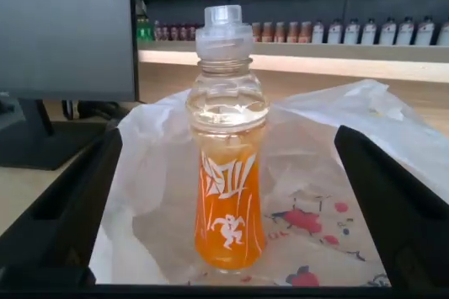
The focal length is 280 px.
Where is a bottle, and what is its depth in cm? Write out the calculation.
Position in the image: (227, 104)
Opposite edges: (194, 140), (262, 135)
Span in the image = √((262 - 194)² + (140 - 135)²) = 68 px
True span ≈ 5.1 cm
Distance from the camera = focal length · true span / span in the image = 280 · 5.1 / 68 = 21.0 cm
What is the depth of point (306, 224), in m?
0.337
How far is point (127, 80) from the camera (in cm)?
45.1
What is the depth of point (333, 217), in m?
0.344
